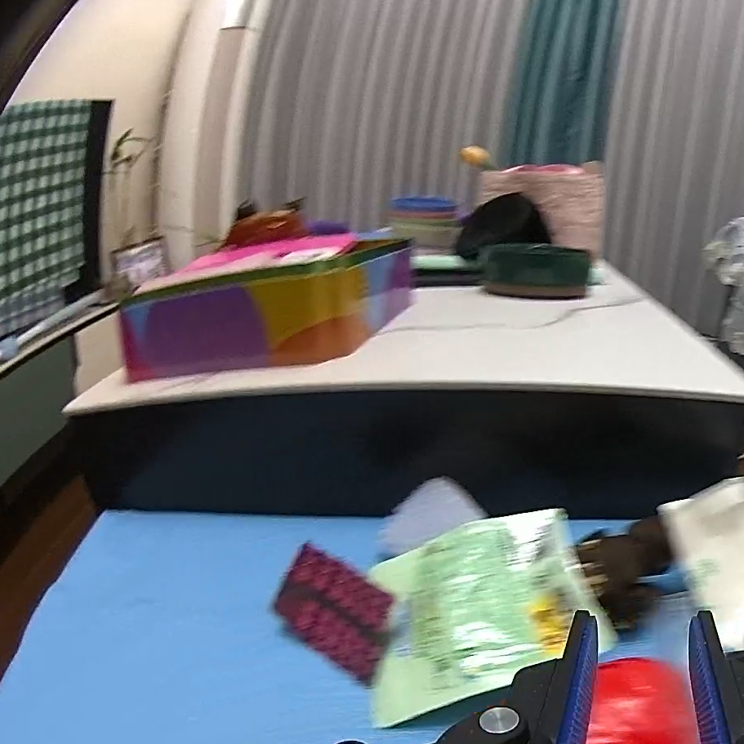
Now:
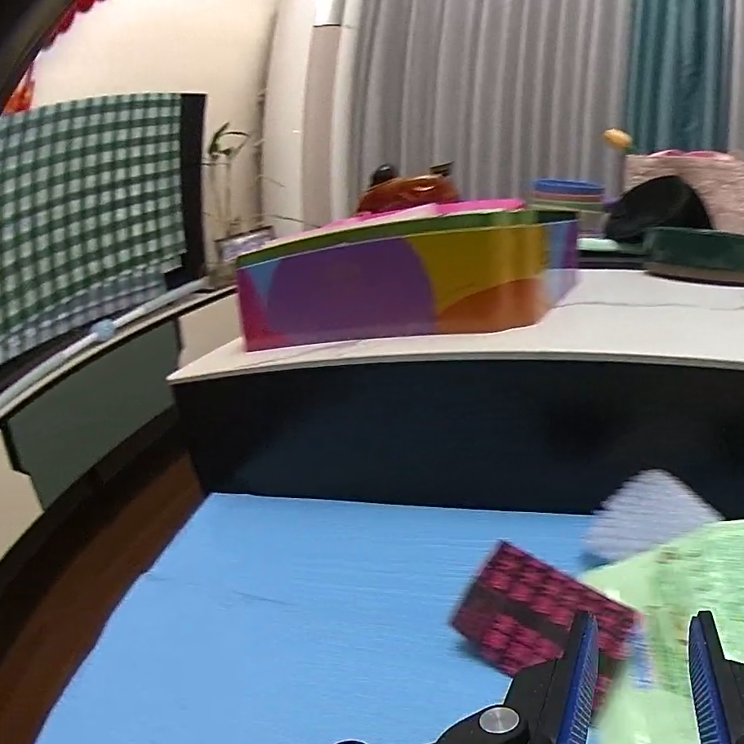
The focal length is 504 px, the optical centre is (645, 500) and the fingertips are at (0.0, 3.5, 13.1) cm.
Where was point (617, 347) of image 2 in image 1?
[414, 374]
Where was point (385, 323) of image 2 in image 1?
[233, 357]
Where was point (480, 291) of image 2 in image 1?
[304, 329]
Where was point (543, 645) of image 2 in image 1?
[338, 624]
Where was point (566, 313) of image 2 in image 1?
[382, 341]
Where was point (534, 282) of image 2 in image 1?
[350, 318]
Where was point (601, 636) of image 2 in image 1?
[375, 614]
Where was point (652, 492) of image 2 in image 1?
[433, 496]
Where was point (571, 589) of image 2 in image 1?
[355, 578]
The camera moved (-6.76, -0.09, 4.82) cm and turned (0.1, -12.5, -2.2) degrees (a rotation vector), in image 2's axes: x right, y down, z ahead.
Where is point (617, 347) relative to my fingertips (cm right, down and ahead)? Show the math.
Match in image 1: (414, 374)
Lens distortion: too large to triangulate
Depth ≈ 25.9 cm
Right of the camera ≈ -1.5 cm
Down from the camera ≈ -8.1 cm
From the fingertips = (right, down, depth) - fingertips = (-1.5, -8.1, 25.9) - (0.0, 3.5, 13.1) = (-1.5, -11.6, 12.8) cm
Is that point where the fingertips would close? no
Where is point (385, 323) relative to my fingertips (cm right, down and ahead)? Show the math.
Match in image 1: (233, 357)
Lens distortion: too large to triangulate
Depth ≈ 27.1 cm
Right of the camera ≈ -16.2 cm
Down from the camera ≈ -11.0 cm
From the fingertips = (right, down, depth) - fingertips = (-16.2, -11.0, 27.1) - (0.0, 3.5, 13.1) = (-16.2, -14.5, 14.0) cm
Is that point where the fingertips would close? no
